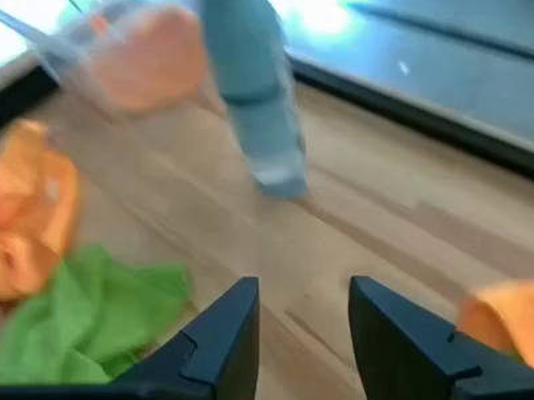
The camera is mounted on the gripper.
Q: image from the wrist: is it up or down to get on the green cloth @ (79, 328)
Use a full sentence.
A: Seen from the hand camera, aiming at the green cloth @ (79, 328) calls for a shift down.
Q: How much do the fingers need to go left or right to get in line with the green cloth @ (79, 328)? Use a full sentence.
A: The horizontal offset in the image from the tool tip to the green cloth @ (79, 328) is 0.166 m left.
Q: Is the green cloth @ (79, 328) beyond where the jaws end up after a 0.3 m advance along their pointing direction? True or false?
A: False.
